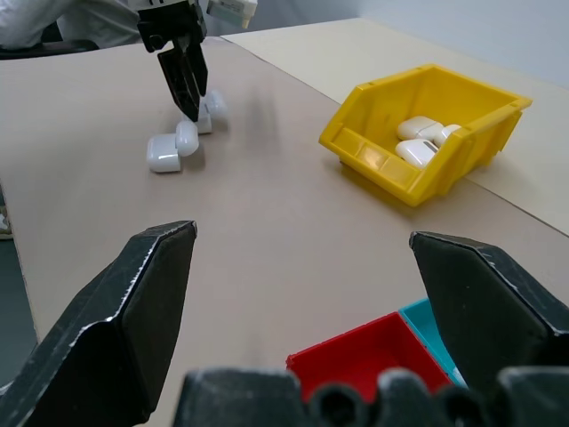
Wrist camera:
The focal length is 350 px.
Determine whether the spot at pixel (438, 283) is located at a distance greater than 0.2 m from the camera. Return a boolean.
False
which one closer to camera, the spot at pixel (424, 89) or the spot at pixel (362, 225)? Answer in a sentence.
The nearer one is the spot at pixel (362, 225).
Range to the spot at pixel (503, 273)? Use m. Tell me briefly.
0.066 m, roughly.
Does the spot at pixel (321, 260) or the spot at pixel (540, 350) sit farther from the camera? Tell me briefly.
Probably the spot at pixel (321, 260).
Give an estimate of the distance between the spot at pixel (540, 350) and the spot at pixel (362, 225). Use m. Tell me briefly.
Roughly 0.237 m in a straight line.
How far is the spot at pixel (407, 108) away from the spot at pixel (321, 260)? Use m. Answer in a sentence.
I get 0.237 m.
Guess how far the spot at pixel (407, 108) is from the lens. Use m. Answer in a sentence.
It's about 0.400 m away.
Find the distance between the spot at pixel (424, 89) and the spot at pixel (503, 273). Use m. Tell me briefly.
Just about 0.383 m.
